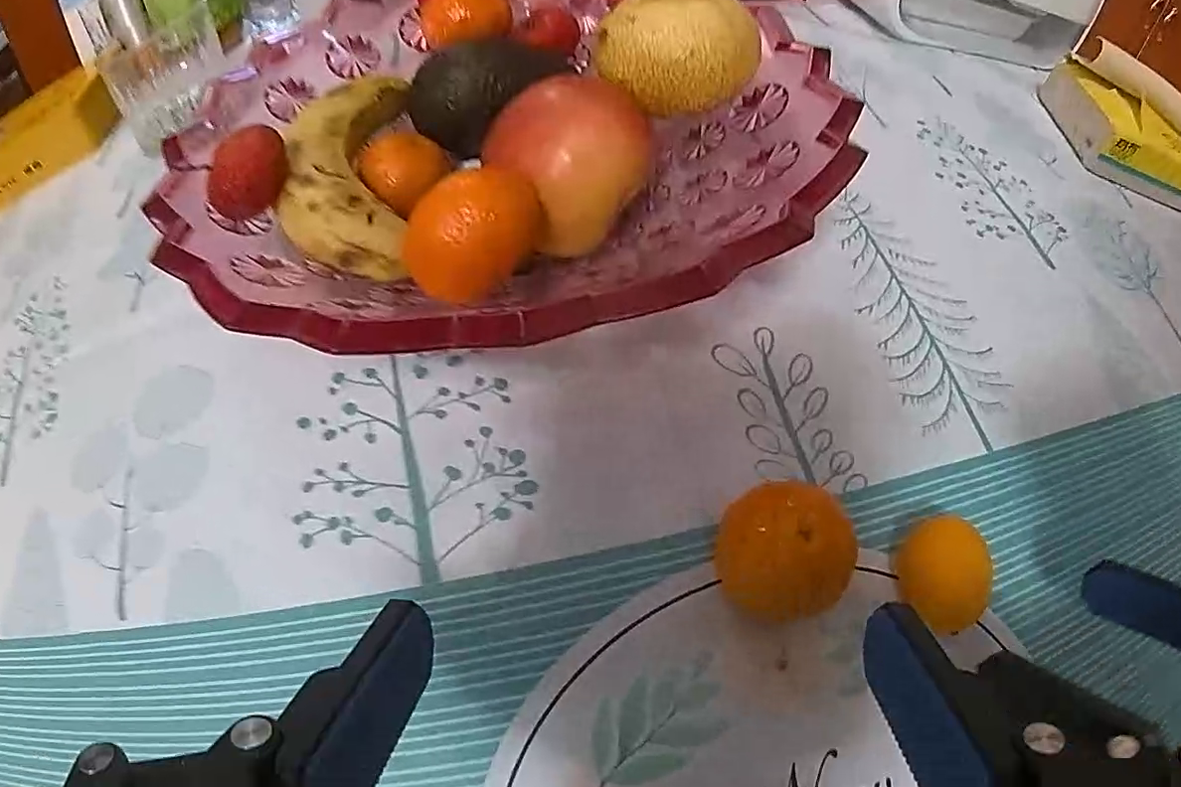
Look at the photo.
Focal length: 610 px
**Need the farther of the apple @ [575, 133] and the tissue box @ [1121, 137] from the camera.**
The tissue box.

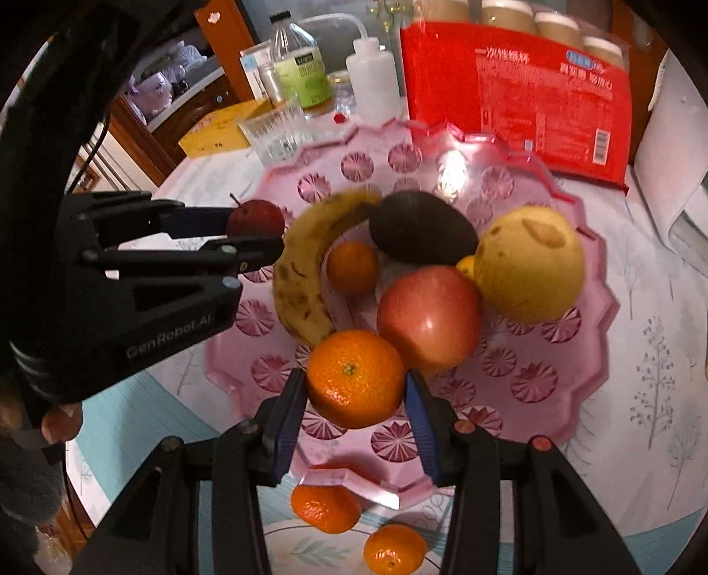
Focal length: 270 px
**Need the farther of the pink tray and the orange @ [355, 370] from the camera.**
The pink tray.

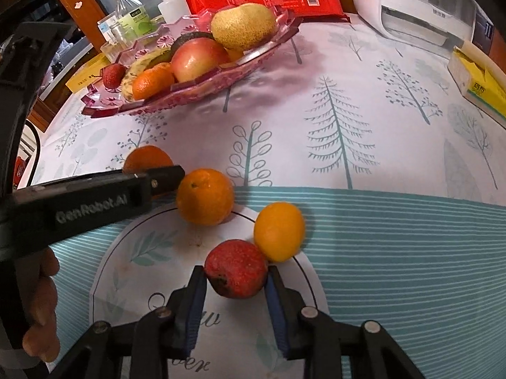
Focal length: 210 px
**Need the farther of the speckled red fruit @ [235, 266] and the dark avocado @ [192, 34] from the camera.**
The dark avocado.

